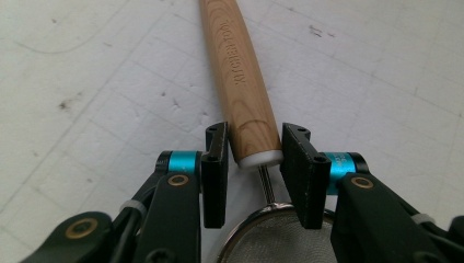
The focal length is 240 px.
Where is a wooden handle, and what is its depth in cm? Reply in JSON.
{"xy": [246, 111], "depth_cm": 9.0}
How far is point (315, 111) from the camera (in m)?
0.125
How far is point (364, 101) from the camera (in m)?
0.128
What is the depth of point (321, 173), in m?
0.067
